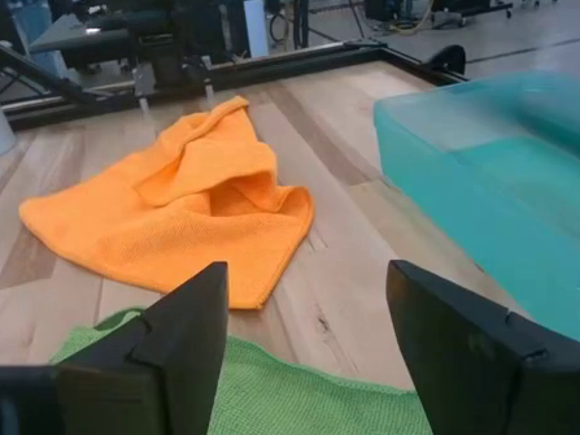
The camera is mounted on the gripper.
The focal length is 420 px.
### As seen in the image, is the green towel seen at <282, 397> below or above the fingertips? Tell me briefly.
The green towel seen at <282, 397> appears below the fingertips in the image.

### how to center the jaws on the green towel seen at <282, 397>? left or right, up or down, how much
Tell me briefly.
You'd go 0.003 m to the left and 0.120 m down.

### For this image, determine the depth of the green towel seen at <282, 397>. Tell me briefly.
Roughly 0.224 m.

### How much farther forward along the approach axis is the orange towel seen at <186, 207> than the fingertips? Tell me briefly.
Something like 0.242 m.

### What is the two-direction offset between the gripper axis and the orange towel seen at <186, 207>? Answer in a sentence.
The gripper should go 0.082 m to the left and 0.074 m down.

